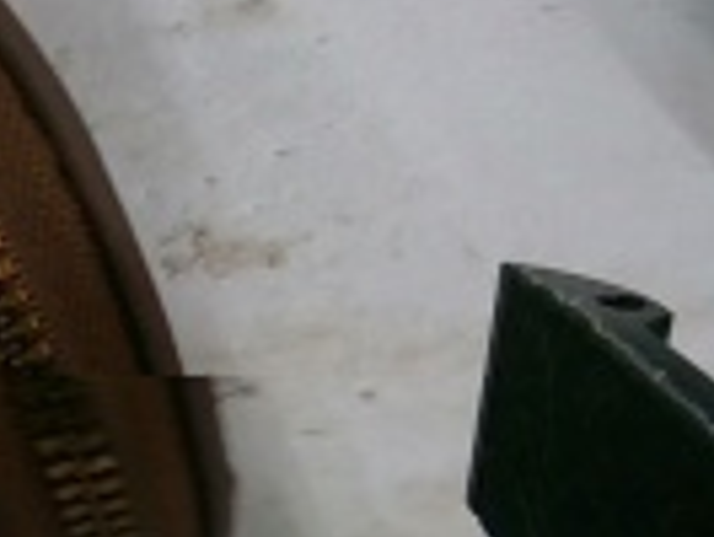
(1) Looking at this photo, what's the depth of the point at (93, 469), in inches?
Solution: Close to 4.9 inches.
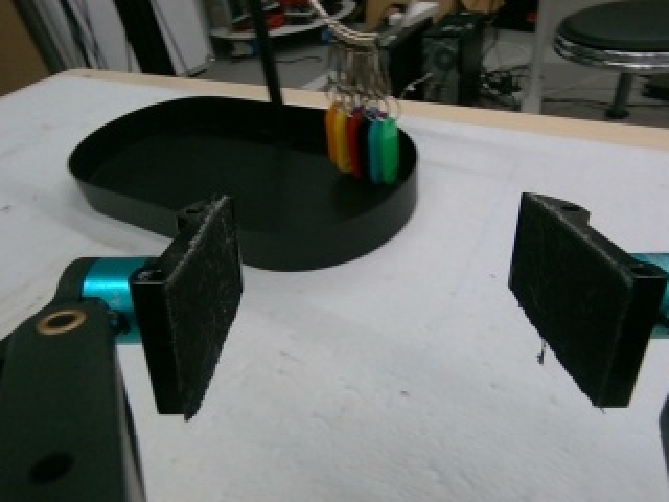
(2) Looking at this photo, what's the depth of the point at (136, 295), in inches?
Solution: Close to 2.8 inches.
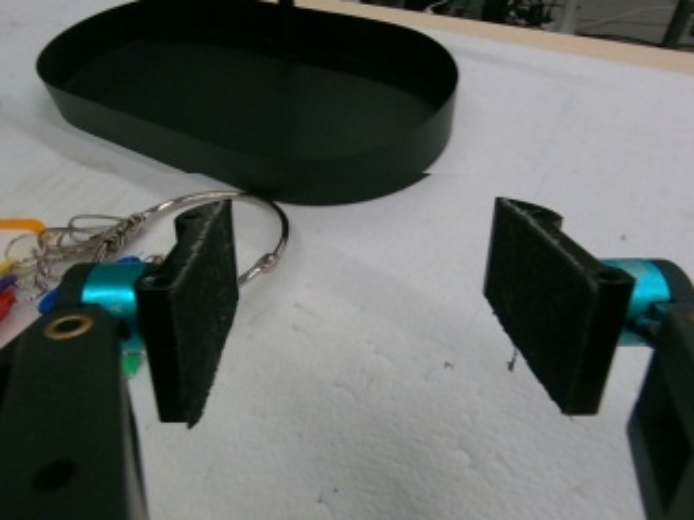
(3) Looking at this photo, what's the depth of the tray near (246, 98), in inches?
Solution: Close to 12.3 inches.
